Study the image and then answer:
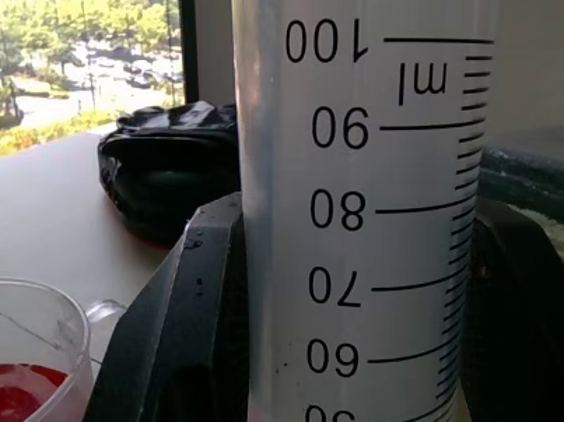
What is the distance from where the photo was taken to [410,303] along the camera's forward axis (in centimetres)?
7.3

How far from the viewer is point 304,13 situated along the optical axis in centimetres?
6.2

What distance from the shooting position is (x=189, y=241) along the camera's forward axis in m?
0.08

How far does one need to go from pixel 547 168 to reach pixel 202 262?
383 mm

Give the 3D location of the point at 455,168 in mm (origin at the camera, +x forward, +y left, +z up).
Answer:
(69, -21, 5)

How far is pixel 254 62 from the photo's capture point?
0.07 metres

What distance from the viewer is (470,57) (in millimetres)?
64

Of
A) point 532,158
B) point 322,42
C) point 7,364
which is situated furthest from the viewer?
point 532,158

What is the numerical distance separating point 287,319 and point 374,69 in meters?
0.03

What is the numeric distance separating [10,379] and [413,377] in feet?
0.63

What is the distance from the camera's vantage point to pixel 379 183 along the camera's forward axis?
0.217ft

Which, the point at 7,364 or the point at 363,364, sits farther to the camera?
the point at 7,364

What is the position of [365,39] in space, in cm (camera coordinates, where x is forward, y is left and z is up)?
(6.2, -0.9, 1.9)

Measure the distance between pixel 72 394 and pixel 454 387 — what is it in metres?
0.12

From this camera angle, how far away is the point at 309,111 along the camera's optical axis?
65 mm

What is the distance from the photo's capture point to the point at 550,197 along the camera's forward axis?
38.7cm

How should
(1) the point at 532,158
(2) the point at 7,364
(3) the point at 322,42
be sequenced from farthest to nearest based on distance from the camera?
(1) the point at 532,158, (2) the point at 7,364, (3) the point at 322,42

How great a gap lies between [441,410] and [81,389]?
126 millimetres

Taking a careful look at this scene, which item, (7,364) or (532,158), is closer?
(7,364)

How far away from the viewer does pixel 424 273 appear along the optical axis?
0.236 feet

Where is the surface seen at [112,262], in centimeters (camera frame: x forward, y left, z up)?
(44.3, 13.6, -4.1)

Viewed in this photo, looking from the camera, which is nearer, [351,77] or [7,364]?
[351,77]
